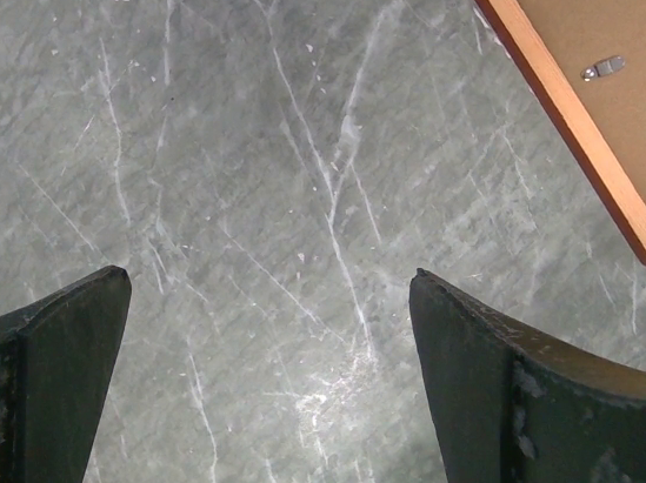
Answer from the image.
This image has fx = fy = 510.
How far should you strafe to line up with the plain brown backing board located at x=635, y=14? It's 203 millimeters right.
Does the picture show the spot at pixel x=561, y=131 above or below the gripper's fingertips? In the picture, the spot at pixel x=561, y=131 is above the gripper's fingertips.
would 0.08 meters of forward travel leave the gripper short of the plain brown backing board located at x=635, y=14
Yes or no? Yes
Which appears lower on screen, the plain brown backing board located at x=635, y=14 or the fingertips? In the photo, the fingertips appear lower than the plain brown backing board located at x=635, y=14.
